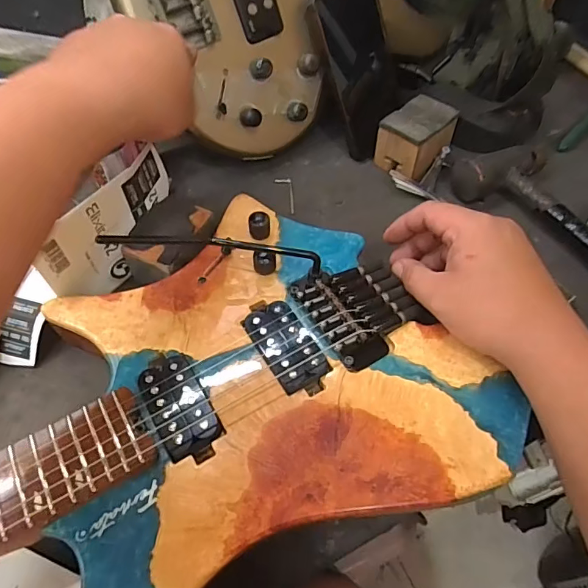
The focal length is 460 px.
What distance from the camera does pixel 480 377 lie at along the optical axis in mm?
322

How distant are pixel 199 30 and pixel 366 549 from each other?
0.67 m

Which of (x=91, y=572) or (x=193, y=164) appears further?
(x=193, y=164)

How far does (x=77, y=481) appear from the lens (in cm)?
27.4

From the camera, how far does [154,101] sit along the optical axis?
0.28 m

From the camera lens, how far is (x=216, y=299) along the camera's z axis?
35.9 cm

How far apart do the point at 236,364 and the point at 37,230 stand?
0.15 meters

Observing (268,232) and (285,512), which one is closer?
(285,512)

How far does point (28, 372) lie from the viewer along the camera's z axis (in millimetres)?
370

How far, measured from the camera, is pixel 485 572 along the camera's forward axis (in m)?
0.97

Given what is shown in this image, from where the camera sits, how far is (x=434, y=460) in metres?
0.29

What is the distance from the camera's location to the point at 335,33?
87.9 centimetres

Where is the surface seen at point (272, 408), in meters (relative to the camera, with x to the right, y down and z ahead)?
(-0.014, 0.077, 0.309)

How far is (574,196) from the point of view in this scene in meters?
0.48

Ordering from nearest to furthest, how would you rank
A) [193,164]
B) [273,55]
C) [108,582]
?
[108,582] → [273,55] → [193,164]

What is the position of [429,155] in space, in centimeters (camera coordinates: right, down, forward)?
(14.2, -14.4, 48.1)

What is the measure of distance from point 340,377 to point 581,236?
0.923ft

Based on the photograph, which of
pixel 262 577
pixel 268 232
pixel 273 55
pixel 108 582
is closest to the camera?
pixel 108 582

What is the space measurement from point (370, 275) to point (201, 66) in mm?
256

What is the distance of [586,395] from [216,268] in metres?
0.27

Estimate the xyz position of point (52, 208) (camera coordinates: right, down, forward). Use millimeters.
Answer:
(-121, -43, 231)

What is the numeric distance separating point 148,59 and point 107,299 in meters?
0.18

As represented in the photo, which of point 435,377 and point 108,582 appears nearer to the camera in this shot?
point 108,582
